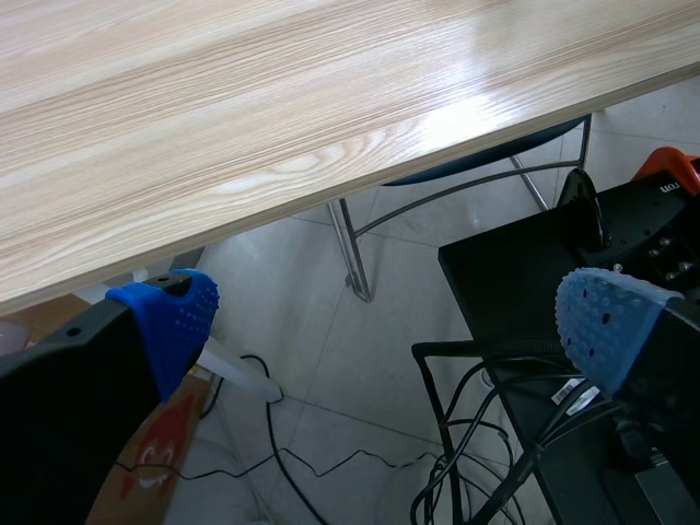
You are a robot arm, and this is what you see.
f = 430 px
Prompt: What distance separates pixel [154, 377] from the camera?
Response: About 0.094 m

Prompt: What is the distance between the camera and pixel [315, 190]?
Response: About 0.304 m

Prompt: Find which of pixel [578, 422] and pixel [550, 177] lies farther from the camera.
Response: Pixel [550, 177]

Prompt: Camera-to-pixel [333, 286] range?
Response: About 1.076 m

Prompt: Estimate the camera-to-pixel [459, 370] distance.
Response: About 0.944 m

